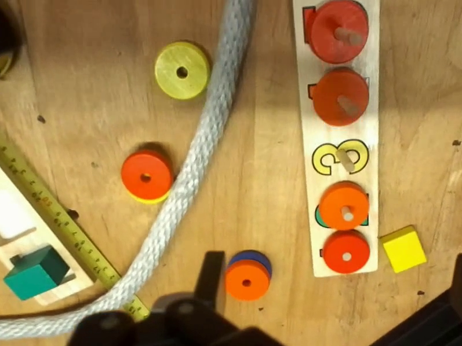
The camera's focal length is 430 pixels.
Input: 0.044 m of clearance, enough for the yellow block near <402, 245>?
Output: Yes
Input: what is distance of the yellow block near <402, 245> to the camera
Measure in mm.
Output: The camera is 345 mm from the yellow block near <402, 245>.
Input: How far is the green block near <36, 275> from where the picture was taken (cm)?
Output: I'd say 32.5 cm.
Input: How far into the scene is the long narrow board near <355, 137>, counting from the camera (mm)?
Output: Looks like 302 mm.
